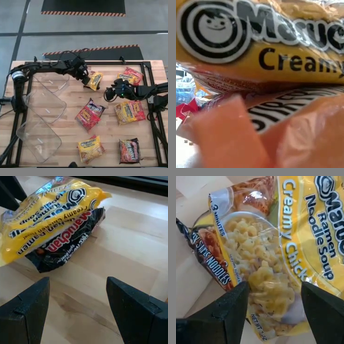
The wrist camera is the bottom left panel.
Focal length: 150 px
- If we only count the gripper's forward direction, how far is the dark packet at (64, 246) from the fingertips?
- 9.2 centimeters
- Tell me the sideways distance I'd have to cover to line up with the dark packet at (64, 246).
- Left: 1.4 centimeters
